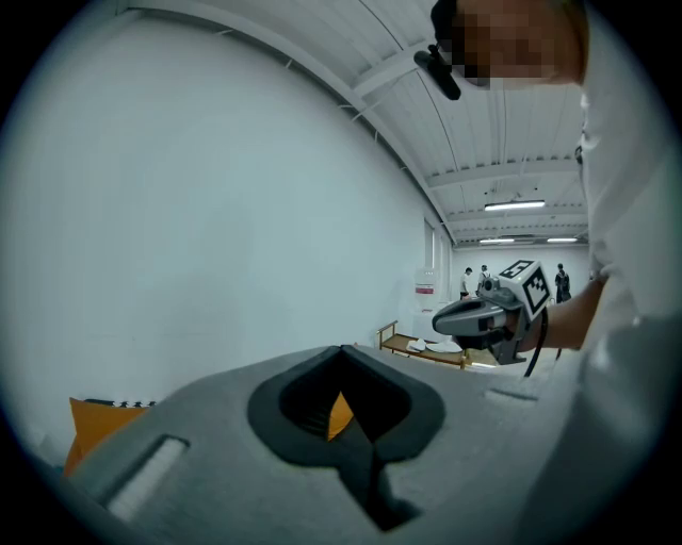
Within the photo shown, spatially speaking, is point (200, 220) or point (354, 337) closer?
point (200, 220)

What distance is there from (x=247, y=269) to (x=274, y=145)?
70.1 cm

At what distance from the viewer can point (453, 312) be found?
0.23 meters

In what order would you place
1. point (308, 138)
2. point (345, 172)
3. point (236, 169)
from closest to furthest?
point (236, 169) → point (308, 138) → point (345, 172)

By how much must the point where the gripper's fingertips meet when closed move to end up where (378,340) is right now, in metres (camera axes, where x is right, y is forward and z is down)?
(0.343, 1.318, 0.595)

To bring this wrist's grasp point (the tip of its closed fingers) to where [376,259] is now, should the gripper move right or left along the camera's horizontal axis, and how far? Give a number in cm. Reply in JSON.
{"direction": "right", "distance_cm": 30.7}

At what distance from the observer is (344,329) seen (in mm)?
1102

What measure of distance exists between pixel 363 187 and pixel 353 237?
503 mm

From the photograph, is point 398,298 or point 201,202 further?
point 398,298

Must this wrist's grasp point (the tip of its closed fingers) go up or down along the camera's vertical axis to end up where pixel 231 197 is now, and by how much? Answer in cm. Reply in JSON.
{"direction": "up", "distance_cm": 38.5}

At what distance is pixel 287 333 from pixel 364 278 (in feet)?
2.41

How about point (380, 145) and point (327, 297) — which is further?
point (380, 145)

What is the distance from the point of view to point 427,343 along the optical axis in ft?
3.98

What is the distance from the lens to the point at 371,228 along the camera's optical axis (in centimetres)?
136.0

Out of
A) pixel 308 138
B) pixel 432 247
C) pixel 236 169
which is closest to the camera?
pixel 236 169

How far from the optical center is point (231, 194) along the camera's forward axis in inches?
23.44

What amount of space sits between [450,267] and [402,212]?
3.72 metres

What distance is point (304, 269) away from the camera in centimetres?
87.9

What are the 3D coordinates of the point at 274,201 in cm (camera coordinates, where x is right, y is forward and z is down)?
(-34.2, 74.8, -35.7)

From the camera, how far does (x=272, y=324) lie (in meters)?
0.74

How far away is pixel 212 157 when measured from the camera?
0.51 metres

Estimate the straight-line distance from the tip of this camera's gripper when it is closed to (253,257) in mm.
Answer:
714

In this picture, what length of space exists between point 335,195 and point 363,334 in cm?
110.1

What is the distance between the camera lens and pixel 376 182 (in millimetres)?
1458

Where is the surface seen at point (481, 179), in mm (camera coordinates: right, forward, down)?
(2053, 1728, -1362)

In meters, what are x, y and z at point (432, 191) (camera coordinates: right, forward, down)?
(1.580, 2.422, -1.410)

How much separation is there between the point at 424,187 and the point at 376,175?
51.19 inches
